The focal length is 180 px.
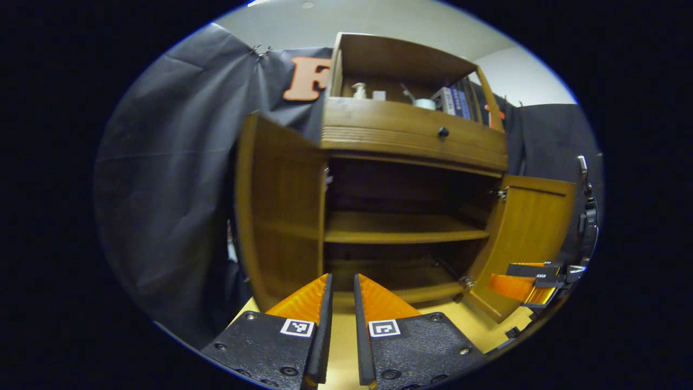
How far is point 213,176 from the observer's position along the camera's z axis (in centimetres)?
43.3

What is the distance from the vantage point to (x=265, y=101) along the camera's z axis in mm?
601

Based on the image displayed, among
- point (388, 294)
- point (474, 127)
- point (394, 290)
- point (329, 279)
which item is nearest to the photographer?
point (388, 294)

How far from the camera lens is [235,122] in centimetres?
49.3

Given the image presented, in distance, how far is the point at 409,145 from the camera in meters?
0.332

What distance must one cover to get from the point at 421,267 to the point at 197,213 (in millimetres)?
884

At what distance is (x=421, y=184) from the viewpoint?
2.167 ft

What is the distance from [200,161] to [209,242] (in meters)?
0.307

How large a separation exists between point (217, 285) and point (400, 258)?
2.714 feet

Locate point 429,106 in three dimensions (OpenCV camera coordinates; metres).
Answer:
(0.272, -0.334, 0.445)

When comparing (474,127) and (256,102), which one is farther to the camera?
(256,102)

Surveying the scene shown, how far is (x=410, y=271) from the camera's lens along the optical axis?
2.068 feet

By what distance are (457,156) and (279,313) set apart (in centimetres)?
43.7

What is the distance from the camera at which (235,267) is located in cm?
61.4

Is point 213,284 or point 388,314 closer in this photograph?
point 388,314

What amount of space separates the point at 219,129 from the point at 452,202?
0.944 meters

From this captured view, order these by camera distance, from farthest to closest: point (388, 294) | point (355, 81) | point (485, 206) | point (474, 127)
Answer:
point (355, 81)
point (485, 206)
point (474, 127)
point (388, 294)

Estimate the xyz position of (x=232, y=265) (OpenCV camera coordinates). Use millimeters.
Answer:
(-511, 347, 602)

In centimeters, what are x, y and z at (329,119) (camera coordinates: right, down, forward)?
(-3.4, -18.3, 32.4)

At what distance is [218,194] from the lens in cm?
46.7

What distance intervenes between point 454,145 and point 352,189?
41.7 centimetres

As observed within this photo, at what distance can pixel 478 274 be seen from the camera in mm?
394
